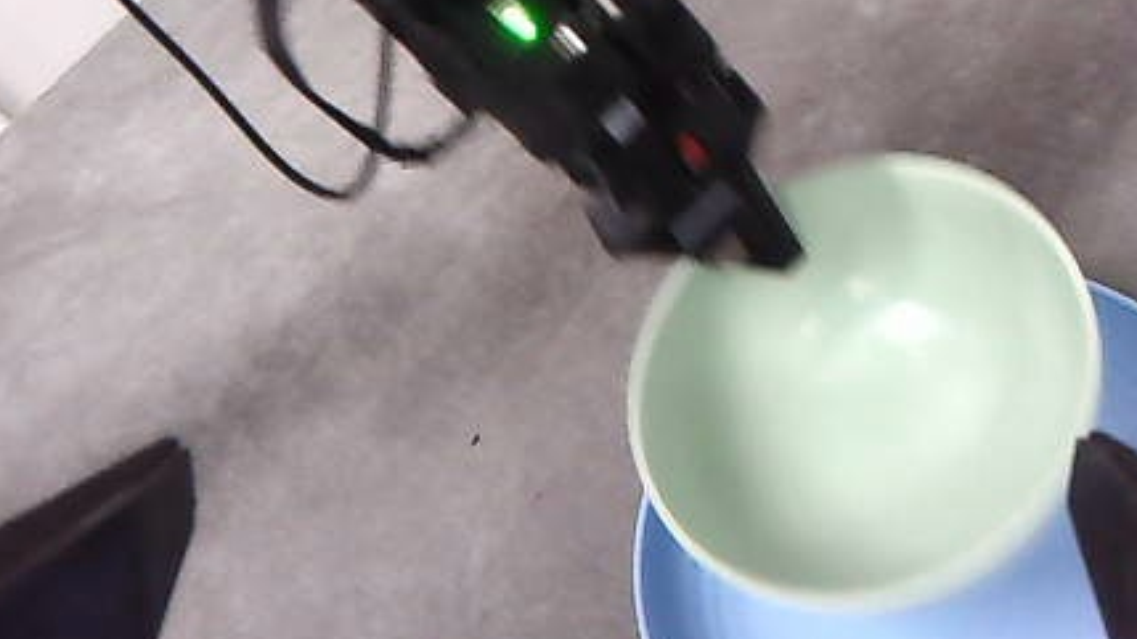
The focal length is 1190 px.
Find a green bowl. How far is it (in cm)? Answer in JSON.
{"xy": [854, 422], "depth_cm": 35.9}
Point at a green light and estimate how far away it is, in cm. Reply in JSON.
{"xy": [512, 17], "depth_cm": 28.7}
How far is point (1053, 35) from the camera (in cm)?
50.9
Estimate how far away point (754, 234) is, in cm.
32.7
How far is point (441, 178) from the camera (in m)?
0.600
